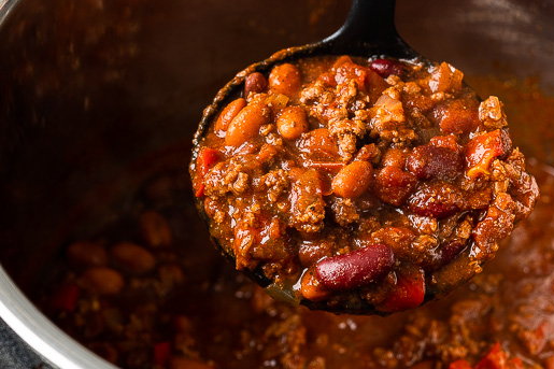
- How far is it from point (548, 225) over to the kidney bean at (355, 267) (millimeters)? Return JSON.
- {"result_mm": 131}
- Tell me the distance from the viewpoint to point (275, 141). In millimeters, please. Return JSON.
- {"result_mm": 411}
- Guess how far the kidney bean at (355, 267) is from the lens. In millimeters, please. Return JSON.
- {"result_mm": 382}
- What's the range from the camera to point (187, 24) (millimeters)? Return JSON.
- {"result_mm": 478}
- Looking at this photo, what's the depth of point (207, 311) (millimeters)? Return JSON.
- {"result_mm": 474}
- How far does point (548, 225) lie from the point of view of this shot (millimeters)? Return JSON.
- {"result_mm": 500}
